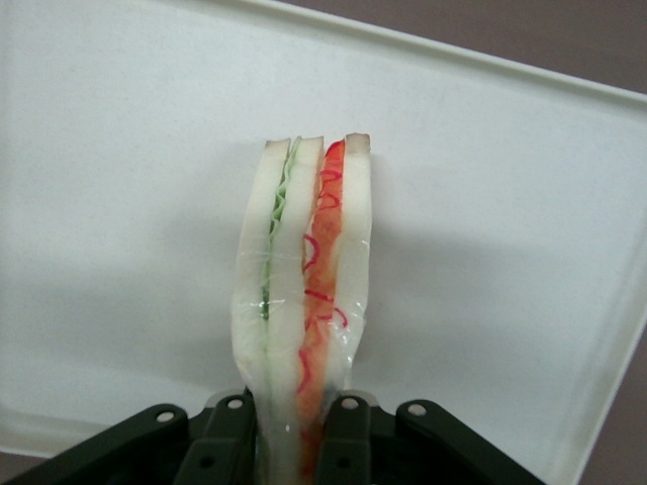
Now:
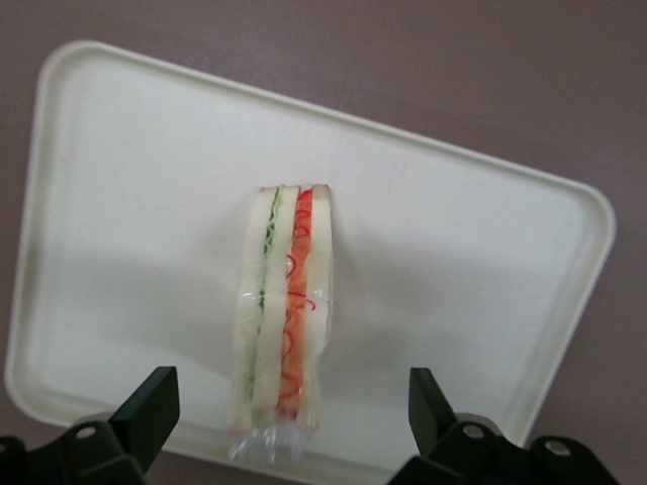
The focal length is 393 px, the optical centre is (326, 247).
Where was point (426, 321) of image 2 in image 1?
[476, 292]
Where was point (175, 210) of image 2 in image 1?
[150, 171]
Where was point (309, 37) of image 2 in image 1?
out of view
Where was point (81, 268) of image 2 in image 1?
[34, 254]
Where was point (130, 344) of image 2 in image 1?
[108, 346]
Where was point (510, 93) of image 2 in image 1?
out of view
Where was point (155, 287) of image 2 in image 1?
[132, 272]
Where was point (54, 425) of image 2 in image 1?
[19, 455]
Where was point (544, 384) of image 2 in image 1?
[622, 359]
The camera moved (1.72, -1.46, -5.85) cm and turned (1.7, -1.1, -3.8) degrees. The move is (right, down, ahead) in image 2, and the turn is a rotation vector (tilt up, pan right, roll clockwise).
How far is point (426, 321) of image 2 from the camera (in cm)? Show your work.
Same point in image 1: (476, 292)
Lens distortion: small
With the camera's turn undone = (476, 292) rotated by (-1.7, 1.1, 3.8) degrees = (482, 314)
Shift in x = 482 - 426 = 56 px
Pixels from centre = 482 - 326 = 156 px
Depth = (focal length * move right - pixels from centre * move ahead) / shift = (393 * 1.72 - 156 * (-5.85)) / 56 = (675.96 - (-912.6)) / 56 = 1588.56 / 56 = 28.4 cm
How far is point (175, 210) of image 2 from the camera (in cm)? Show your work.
Same point in image 1: (150, 171)
Lens distortion: small
With the camera's turn undone = (150, 171) rotated by (-1.7, 1.1, 3.8) degrees = (165, 173)
Shift in y = 173 - 210 = -37 px
Pixels from centre = 173 - 247 = -74 px
Depth = (focal length * move down - pixels from centre * move ahead) / shift = (393 * (-1.46) - (-74) * (-5.85)) / (-37) = (-573.78 - 432.9) / (-37) = -1006.68 / (-37) = 27.2 cm
